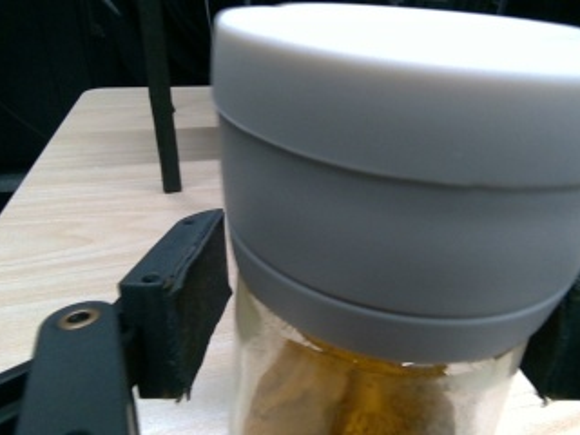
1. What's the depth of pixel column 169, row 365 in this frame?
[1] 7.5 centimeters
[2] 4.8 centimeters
[1] 7.5 centimeters
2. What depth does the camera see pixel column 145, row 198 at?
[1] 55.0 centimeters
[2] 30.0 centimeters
[2] 30.0 centimeters
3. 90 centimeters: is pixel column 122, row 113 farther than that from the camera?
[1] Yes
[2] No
[2] No
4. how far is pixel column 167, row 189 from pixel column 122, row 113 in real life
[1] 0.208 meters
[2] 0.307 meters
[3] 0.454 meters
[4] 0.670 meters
[1] 0.208 meters
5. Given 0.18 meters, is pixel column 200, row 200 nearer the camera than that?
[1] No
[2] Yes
[1] No
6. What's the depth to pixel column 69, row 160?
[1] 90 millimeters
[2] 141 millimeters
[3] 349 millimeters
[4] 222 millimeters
[3] 349 millimeters
